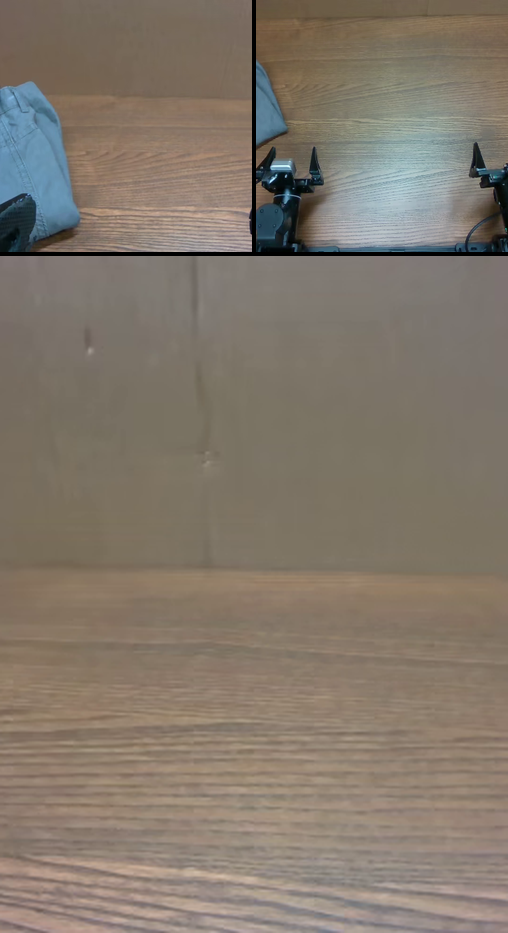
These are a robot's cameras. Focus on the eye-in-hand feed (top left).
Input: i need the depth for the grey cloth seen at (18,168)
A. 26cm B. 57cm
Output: A
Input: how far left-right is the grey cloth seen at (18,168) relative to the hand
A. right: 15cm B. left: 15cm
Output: B
